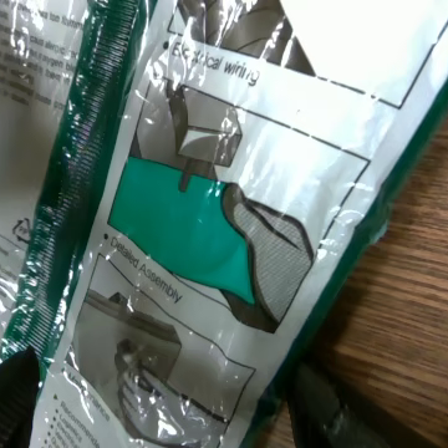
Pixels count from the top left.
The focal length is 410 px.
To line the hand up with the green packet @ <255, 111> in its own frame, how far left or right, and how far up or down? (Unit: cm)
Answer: Right by 1.8 cm, up by 5.8 cm
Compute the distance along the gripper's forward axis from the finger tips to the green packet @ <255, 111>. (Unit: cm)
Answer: 0.9 cm
